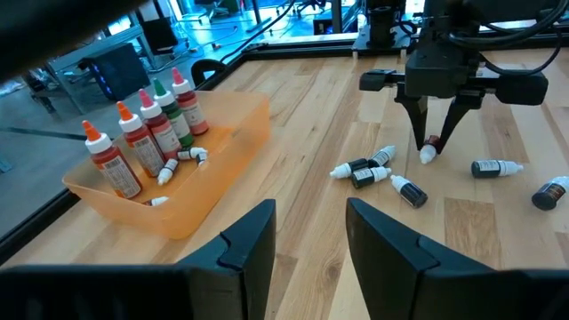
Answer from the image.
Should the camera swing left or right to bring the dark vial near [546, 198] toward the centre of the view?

Right.

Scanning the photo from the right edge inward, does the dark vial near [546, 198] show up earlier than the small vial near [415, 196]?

Yes.

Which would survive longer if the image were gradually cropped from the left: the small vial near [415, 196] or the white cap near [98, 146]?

The small vial.

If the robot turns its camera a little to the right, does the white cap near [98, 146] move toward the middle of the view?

No.

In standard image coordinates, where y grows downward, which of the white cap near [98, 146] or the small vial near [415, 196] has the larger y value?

The small vial.

